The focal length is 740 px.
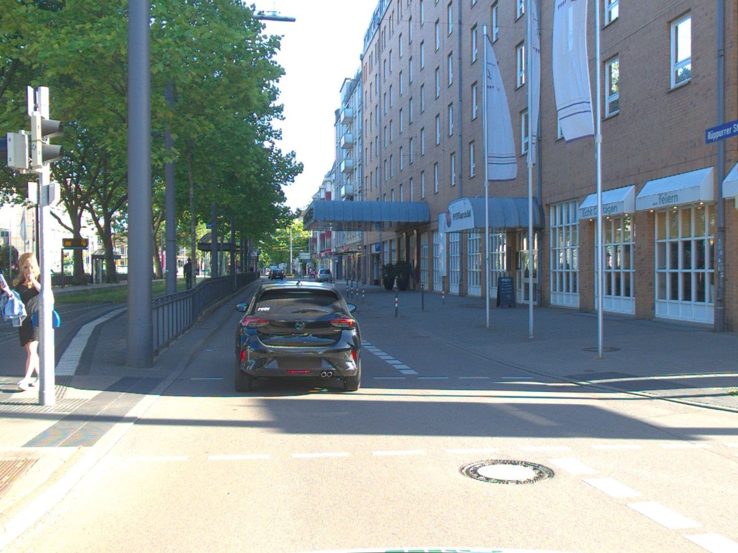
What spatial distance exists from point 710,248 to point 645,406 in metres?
10.5

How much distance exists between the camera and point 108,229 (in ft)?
228

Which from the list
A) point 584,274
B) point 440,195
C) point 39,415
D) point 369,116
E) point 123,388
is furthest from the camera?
point 369,116

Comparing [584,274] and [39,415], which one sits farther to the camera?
[584,274]

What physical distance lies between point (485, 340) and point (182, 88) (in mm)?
8643

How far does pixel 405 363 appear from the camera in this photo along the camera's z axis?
13.1m

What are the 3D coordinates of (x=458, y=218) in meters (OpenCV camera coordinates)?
(3.66, -2.29, 30.44)

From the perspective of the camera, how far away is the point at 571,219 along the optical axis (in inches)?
1037

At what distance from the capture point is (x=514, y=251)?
32074 millimetres

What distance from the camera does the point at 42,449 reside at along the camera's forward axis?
5962mm

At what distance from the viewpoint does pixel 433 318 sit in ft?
78.5

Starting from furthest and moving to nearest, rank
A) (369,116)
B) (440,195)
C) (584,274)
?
(369,116)
(440,195)
(584,274)

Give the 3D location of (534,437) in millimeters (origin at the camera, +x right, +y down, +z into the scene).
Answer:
(1620, 1504, 7232)

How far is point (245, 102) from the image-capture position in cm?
1671

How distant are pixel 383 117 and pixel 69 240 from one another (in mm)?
27869

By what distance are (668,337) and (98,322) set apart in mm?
14186

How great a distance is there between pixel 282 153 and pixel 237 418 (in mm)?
31597

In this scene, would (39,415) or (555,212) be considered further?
(555,212)

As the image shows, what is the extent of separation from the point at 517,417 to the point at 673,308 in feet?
44.0

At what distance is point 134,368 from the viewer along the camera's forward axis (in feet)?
38.4

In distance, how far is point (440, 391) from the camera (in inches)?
398

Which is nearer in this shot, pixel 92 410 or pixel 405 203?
pixel 92 410

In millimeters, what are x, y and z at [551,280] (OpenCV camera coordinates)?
(6999, 156, 28296)
